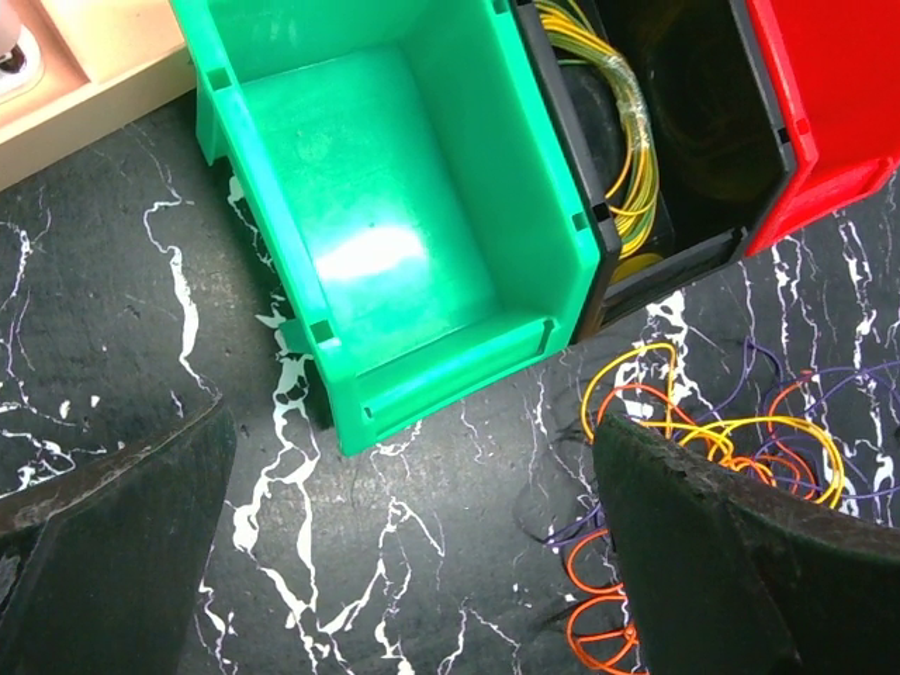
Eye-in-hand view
Prompt: Distance from the jaw tips to the green bin located at x=373, y=113 along the approach axis in inches?
Response: 8 in

Prompt: Should the end effector go left or right so it's aligned with the green bin located at x=373, y=113?
Response: left

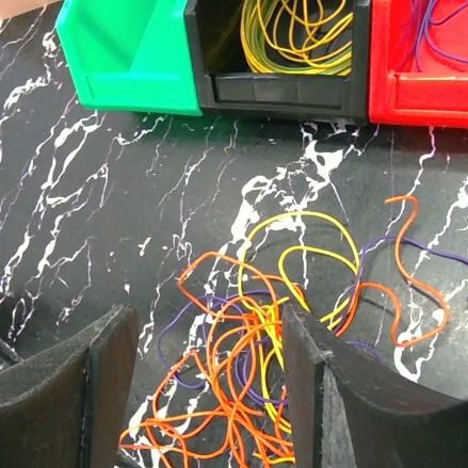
Prompt: Distance from the jaw tips to the red bin located at x=432, y=90 along the approach axis in inches?
Response: 6 in

Prompt: Should the end effector go left or right so it's aligned with the black bin located at x=238, y=91?
Response: right

